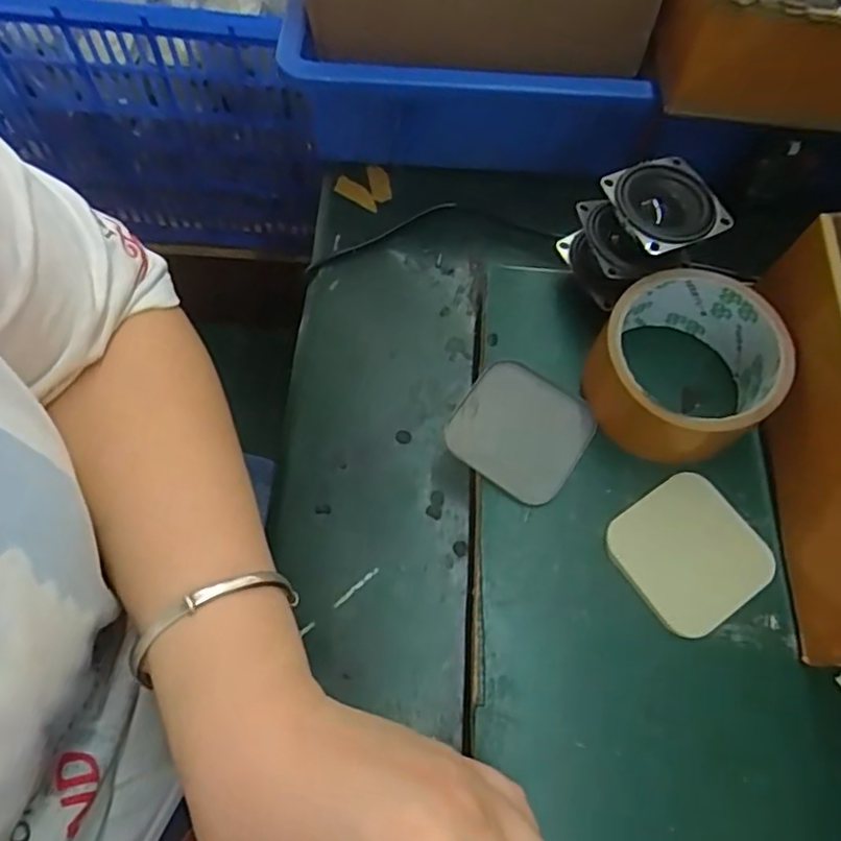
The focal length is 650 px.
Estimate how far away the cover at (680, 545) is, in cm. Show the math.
Edges: (643, 496), (736, 612)
Real size ≈ 7.1 cm
Apparent size = √((736 − 643)² + (612 − 496)²) = 149 px
Depth = focal length × real size ÷ apparent size = 650 × 7.1 ÷ 149 = 31.0 cm
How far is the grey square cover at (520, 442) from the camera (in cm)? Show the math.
Edges: (464, 396), (574, 467)
Real size ≈ 6.7 cm
Apparent size = √((574 − 464)² + (467 − 396)²) = 131 px
Depth = focal length × real size ÷ apparent size = 650 × 6.7 ÷ 131 = 33.2 cm
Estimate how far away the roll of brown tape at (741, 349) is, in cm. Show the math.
Edges: (583, 368), (795, 368)
Real size ≈ 10.7 cm
Apparent size = 795 − 583 = 212 px
Depth = focal length × real size ÷ apparent size = 650 × 10.7 ÷ 212 = 32.8 cm
